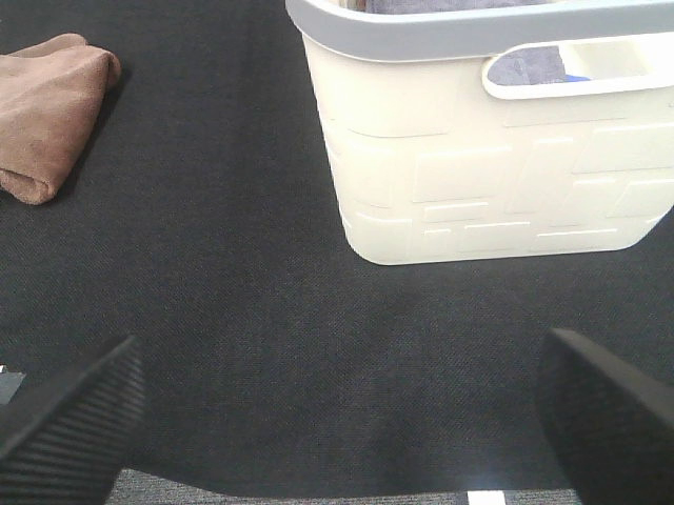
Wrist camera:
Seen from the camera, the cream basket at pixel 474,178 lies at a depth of 27.2 centimeters.
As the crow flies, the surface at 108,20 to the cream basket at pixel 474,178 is 44.8 centimeters.
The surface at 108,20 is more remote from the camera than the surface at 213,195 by 13.6 centimeters.
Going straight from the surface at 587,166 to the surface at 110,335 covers 30.2 centimeters.
